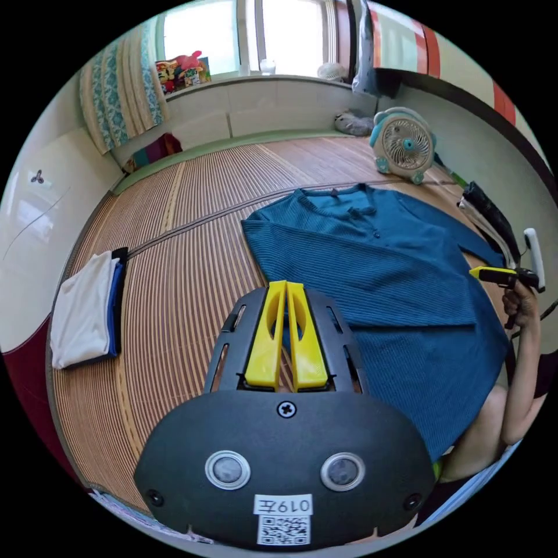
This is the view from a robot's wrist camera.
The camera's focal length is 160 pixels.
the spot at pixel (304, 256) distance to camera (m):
0.32
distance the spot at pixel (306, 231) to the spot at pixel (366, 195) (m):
0.29
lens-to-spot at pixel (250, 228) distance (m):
0.35
